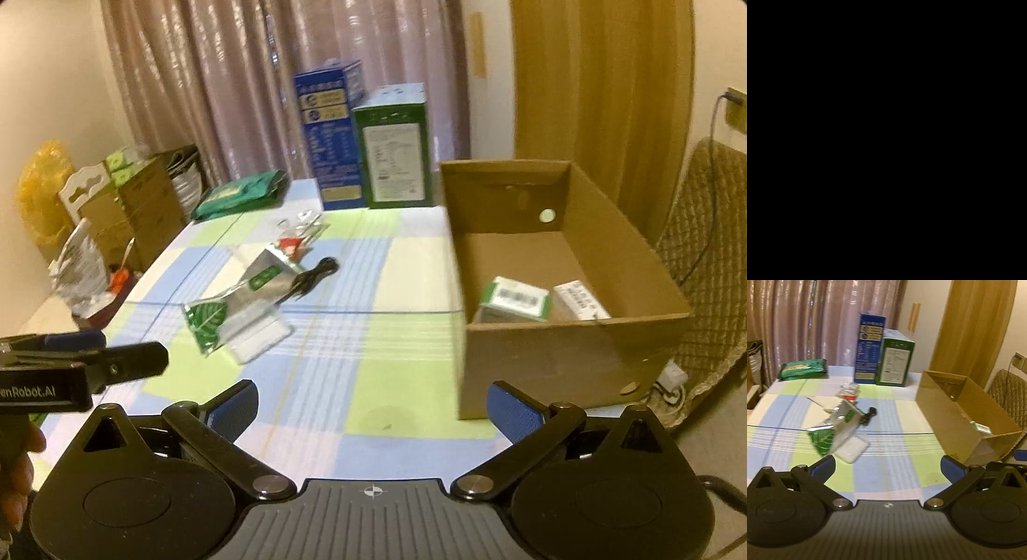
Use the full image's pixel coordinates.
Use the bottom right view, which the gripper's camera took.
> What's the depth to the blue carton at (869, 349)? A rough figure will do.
around 56 centimeters
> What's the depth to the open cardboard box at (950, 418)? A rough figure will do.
around 40 centimeters
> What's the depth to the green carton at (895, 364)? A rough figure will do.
around 61 centimeters
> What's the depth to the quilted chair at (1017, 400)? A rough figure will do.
around 69 centimeters
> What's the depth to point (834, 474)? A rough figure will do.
around 32 centimeters
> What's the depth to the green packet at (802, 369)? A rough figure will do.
around 58 centimeters
